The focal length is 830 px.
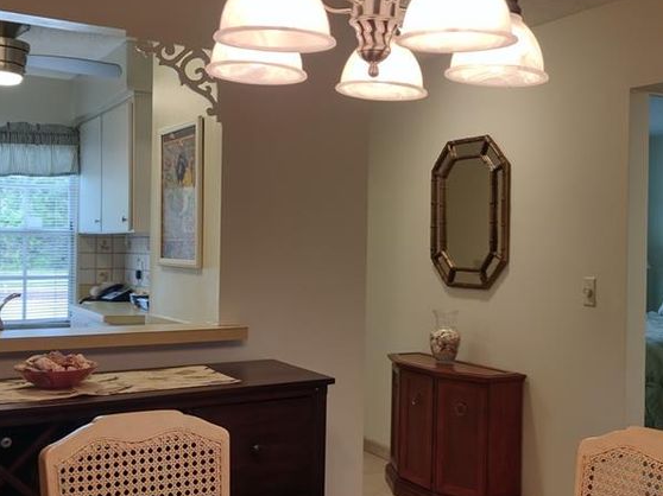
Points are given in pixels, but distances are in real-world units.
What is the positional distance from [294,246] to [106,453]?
145cm

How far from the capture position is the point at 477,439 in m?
3.93

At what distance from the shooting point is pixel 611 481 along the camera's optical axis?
1.82 metres

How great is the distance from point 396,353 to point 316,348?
1749 millimetres

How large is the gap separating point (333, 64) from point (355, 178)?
452 millimetres

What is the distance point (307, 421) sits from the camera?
104 inches

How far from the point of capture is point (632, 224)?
3478mm

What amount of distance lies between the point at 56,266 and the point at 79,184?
2.06 feet

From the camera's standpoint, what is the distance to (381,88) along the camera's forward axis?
171 centimetres

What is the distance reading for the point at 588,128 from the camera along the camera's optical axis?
12.0 feet

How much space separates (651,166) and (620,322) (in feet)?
12.6

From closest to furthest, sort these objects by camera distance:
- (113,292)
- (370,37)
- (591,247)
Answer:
(370,37) < (591,247) < (113,292)

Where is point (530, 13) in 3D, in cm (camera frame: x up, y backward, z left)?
(108, -377, -92)

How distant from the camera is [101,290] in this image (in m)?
5.85

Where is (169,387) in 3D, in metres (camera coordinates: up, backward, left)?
(-0.42, -2.50, 0.48)

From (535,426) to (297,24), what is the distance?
3042mm

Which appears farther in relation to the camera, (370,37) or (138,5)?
(138,5)

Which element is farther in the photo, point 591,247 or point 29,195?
point 29,195

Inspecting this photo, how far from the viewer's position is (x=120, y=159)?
17.2 ft

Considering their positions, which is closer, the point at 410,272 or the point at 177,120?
the point at 177,120

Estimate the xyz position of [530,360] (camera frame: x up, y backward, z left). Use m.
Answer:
(-0.54, -3.96, -0.96)

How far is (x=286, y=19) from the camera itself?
133 cm

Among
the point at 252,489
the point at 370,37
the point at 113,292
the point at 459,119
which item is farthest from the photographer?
the point at 113,292
